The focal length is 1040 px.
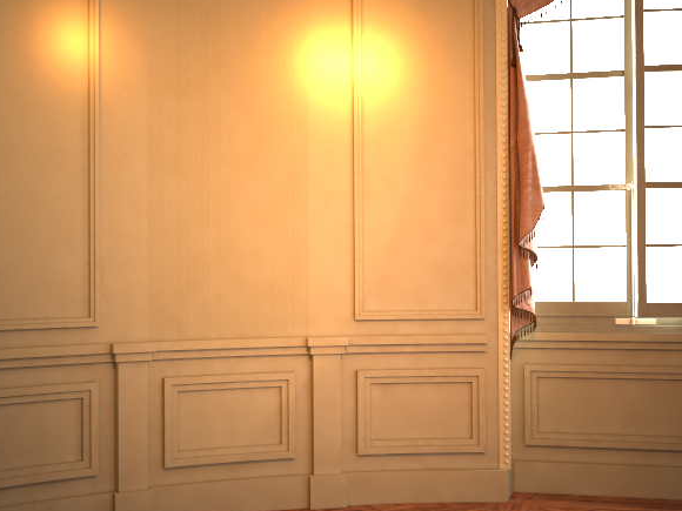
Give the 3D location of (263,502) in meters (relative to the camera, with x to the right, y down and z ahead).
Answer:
(-0.39, 1.26, 5.34)

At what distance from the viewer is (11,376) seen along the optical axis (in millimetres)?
4773

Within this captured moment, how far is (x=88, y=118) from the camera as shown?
5.02 meters

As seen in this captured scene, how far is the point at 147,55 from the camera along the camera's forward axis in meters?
5.17

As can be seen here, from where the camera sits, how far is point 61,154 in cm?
494

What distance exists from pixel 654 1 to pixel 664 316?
5.50 ft

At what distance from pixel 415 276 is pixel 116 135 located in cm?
171

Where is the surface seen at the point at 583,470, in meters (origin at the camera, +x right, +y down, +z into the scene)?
(1.32, 1.17, 5.66)

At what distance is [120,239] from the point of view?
5.09 meters

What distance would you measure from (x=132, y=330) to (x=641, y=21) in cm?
310

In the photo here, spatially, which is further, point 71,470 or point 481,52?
point 481,52

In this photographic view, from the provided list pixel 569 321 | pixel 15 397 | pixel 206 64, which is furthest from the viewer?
pixel 569 321

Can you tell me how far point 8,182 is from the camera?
478 cm

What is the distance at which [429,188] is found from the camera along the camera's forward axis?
5.56 meters

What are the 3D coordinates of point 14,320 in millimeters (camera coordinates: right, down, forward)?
(-1492, 296, 4787)

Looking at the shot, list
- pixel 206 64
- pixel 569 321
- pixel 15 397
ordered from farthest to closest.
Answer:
pixel 569 321 → pixel 206 64 → pixel 15 397

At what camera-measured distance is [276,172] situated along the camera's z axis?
5.42m

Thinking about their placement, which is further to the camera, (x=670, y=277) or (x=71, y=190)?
(x=670, y=277)

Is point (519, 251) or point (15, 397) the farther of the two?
point (519, 251)

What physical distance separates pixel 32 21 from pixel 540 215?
267cm

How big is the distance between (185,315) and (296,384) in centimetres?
69

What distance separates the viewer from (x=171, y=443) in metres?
5.17

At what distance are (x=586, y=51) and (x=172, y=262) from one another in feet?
8.29
